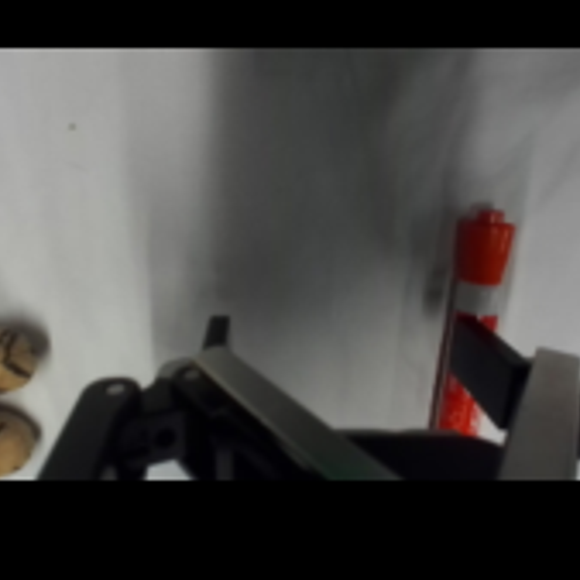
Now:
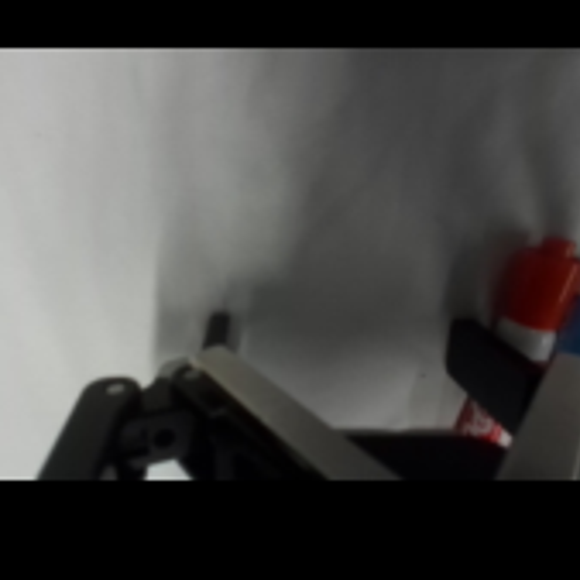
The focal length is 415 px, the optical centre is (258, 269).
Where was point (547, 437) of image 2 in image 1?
on the gripper
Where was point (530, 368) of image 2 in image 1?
on the gripper
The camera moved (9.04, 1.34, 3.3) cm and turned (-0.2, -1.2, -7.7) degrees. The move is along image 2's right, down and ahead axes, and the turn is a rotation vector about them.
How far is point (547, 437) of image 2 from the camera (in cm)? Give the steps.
In image 1: it moves with the camera, so can't triangulate
Estimated depth ≈ 7.9 cm
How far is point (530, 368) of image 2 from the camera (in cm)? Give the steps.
In image 1: it moves with the camera, so can't triangulate
Estimated depth ≈ 11.4 cm
